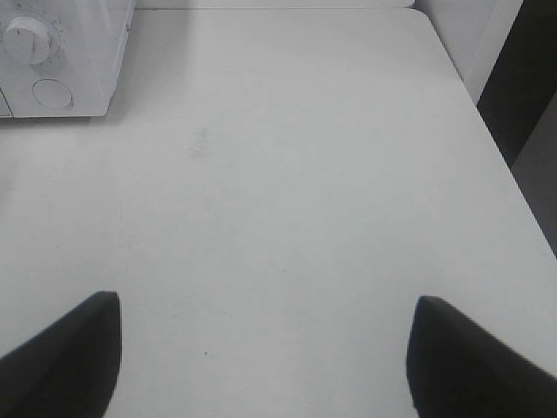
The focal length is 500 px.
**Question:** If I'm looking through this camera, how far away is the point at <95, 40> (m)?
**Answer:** 0.446

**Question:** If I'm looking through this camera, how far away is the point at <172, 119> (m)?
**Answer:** 0.502

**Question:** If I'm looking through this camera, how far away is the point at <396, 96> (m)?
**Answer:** 0.546

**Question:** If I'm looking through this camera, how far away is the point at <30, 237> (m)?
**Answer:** 0.400

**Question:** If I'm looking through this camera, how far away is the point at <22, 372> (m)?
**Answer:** 0.079

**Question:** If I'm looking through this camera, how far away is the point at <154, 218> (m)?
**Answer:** 0.419

